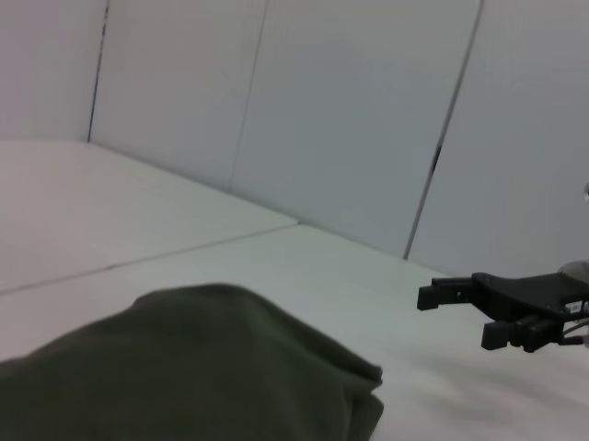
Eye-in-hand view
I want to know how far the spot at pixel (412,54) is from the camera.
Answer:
0.914 m
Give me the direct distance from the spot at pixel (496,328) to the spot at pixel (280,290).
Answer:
0.283 m
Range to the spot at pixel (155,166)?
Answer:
1.192 m
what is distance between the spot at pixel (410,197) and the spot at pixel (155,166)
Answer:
0.551 m
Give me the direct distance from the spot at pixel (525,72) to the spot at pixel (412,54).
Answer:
0.174 m
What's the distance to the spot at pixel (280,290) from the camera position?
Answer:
0.681 m
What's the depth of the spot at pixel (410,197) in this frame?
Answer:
0.945 m
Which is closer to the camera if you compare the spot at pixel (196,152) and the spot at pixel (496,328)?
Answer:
the spot at pixel (496,328)
